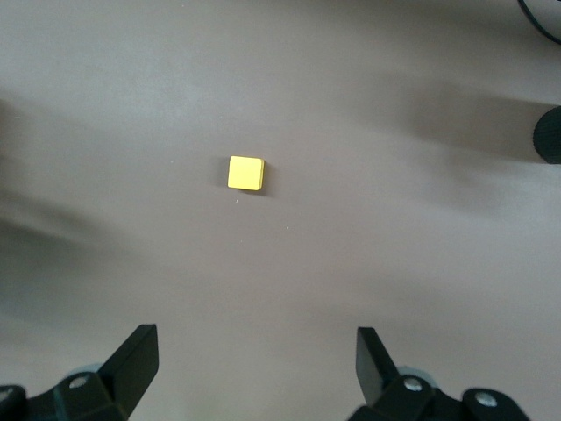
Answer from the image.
- the yellow block located at 246,170 - width: 5 centimeters
